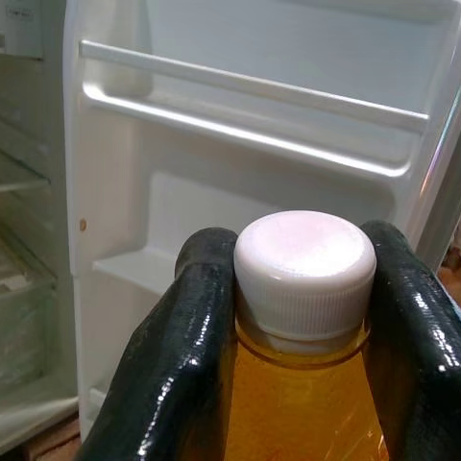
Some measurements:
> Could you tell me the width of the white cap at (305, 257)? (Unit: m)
0.026 metres
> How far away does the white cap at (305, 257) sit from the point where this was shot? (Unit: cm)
7.3 centimetres
